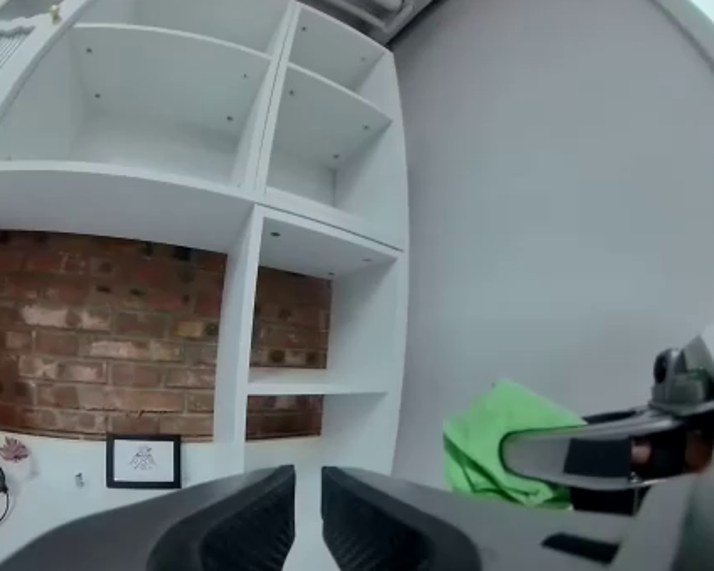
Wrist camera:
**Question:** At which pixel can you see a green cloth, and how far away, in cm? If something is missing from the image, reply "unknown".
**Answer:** 479,435, 15 centimetres

